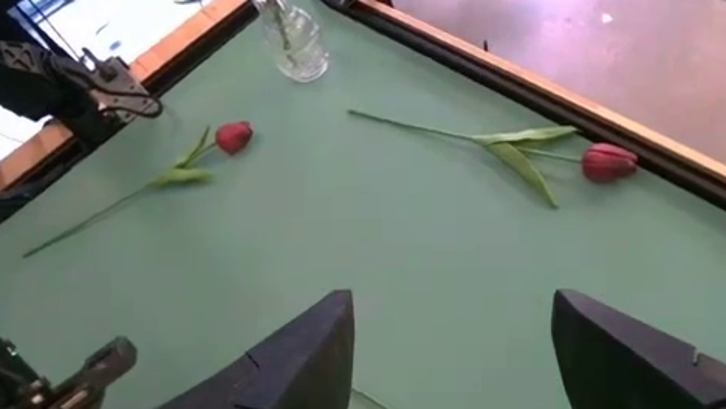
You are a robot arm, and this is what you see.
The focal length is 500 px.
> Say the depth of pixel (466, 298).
Approximately 17.0 inches.
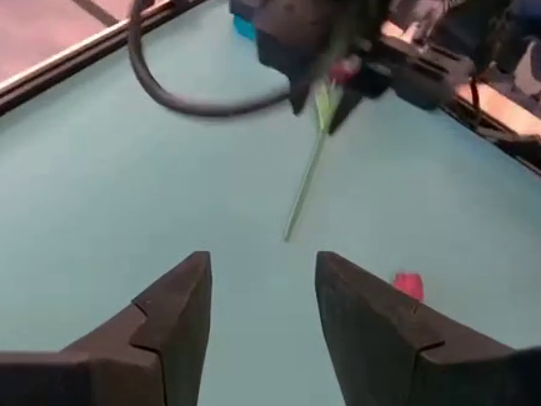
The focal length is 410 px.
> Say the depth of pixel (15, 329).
Approximately 12.8 inches.
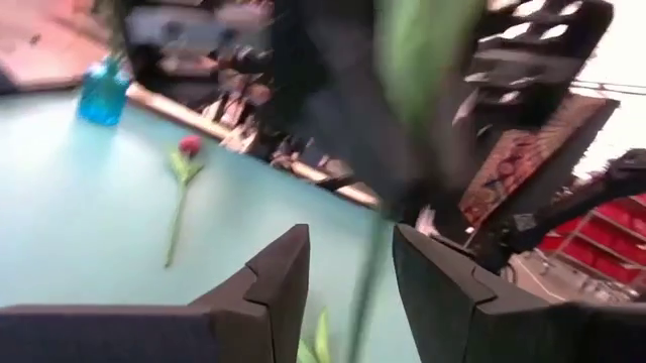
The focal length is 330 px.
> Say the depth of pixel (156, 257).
Approximately 13.8 inches.
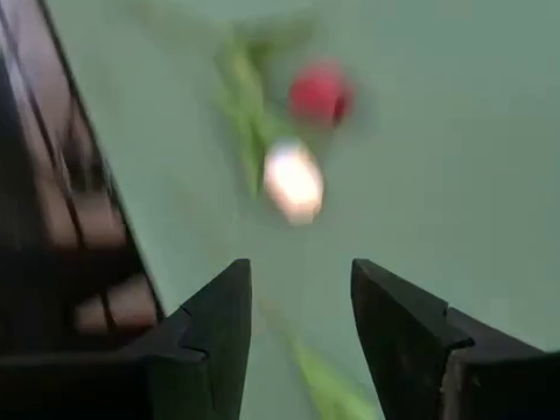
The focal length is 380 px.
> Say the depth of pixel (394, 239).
Approximately 9.3 inches.
